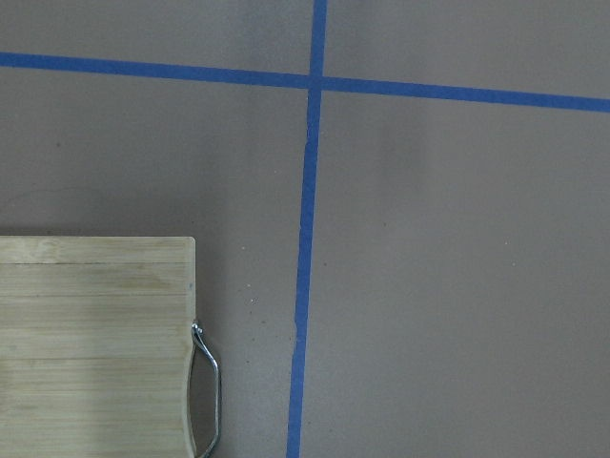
Distance of the point at <583, 322> from the lens in centimeters? Answer: 36.5
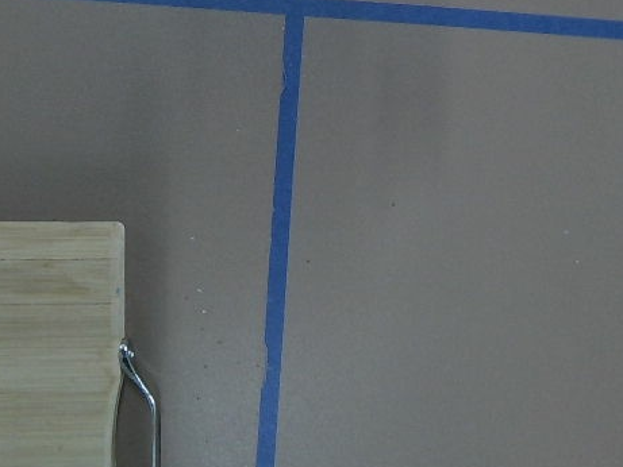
Distance of the point at <211, 181> from the lens in centimeters? Answer: 33.4
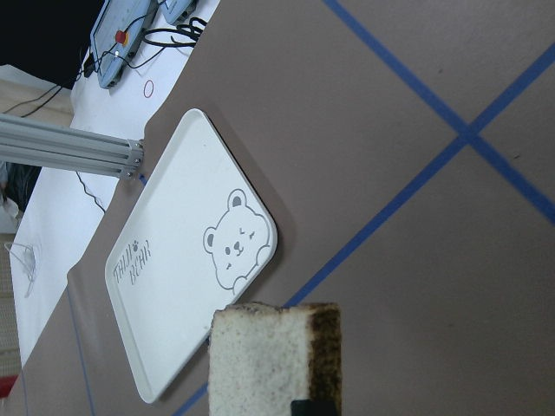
Distance of the point at <268, 211> from the lens in centimeters? Answer: 46.0
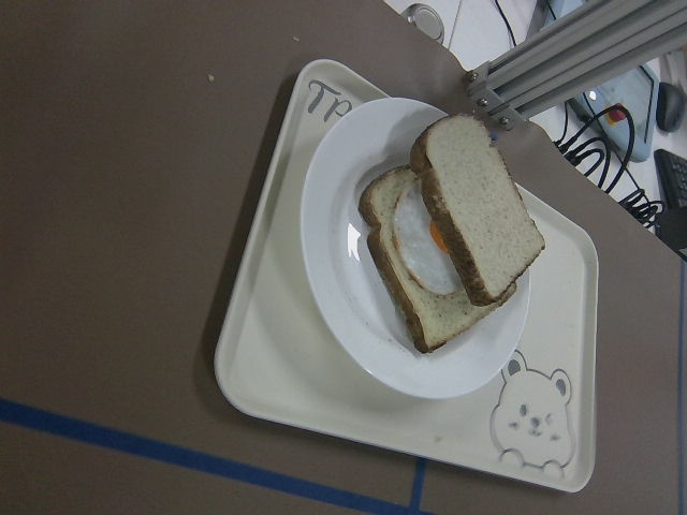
Distance of the point at <85, 444> from the lens in centimeters? Answer: 25.7
